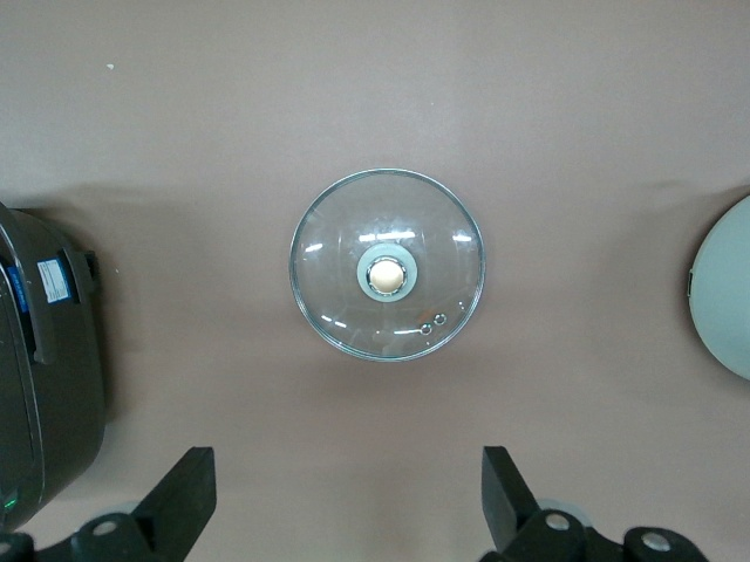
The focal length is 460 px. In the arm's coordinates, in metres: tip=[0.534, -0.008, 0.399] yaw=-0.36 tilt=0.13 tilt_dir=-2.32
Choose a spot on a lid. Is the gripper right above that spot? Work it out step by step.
Lid: at (387, 264)
Where the gripper would land: (385, 275)
Error right in the image ~ 0.003 m
Error up in the image ~ 0.013 m
Image right, in the arm's axes = (cos(yaw), sin(yaw)) = (cos(-0.36), sin(-0.36)) = (0.936, -0.352)
Image up, in the arm's axes = (-sin(yaw), cos(yaw)) = (0.352, 0.936)
Move = error right * image right + error up * image up = 0.003 * (0.936, -0.352) + 0.013 * (0.352, 0.936) = (0.007, 0.011) m
Goal = tip + move = (0.534, -0.008) + (0.007, 0.011) = (0.541, 0.003) m
Length of the move = sqrt(0.007**2 + 0.011**2) = 0.013 m
Lined up (within 0.02 m)? 0.013 < 0.02, so yes
